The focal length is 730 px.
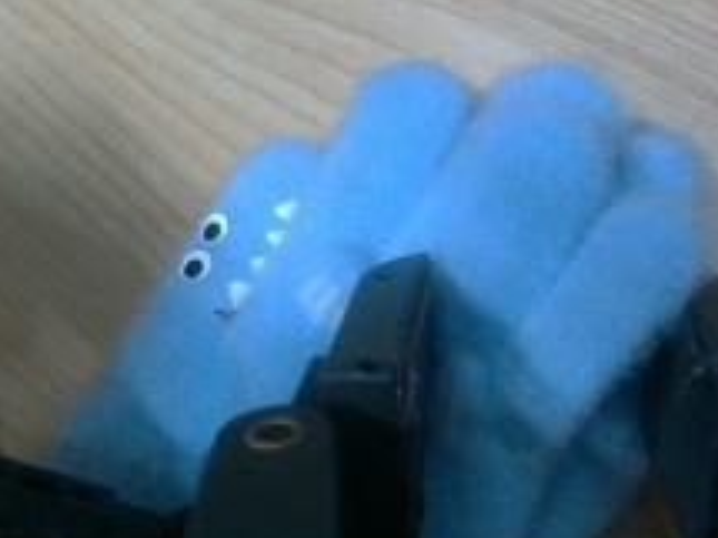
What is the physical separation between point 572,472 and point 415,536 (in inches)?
0.81

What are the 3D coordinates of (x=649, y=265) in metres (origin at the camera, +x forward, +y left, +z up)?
(0.073, -0.031, 0.000)

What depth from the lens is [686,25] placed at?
0.413ft

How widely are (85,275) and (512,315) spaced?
10.1cm

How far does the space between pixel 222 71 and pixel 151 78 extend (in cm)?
1.7

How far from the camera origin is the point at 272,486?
0.062 m

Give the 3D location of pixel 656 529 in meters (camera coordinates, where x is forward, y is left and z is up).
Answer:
(0.097, -0.042, -0.037)

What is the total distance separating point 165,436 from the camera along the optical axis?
10.3 cm

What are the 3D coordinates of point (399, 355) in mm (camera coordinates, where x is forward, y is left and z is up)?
(71, -4, -8)

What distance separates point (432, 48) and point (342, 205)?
59 millimetres

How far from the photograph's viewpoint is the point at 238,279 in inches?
4.16

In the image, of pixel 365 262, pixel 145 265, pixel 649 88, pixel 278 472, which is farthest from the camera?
pixel 145 265

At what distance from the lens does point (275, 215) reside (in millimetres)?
106

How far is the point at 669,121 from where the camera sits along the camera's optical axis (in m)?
0.120

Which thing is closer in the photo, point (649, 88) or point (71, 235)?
point (649, 88)

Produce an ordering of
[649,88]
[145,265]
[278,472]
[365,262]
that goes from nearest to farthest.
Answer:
[278,472] < [365,262] < [649,88] < [145,265]

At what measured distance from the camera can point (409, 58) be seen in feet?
0.474

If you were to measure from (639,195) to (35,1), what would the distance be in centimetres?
16.6

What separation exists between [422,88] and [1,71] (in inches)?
4.92

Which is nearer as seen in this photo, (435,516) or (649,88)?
(435,516)

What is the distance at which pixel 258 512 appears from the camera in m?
0.059

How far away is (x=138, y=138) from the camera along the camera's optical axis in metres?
0.161

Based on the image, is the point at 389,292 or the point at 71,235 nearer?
the point at 389,292
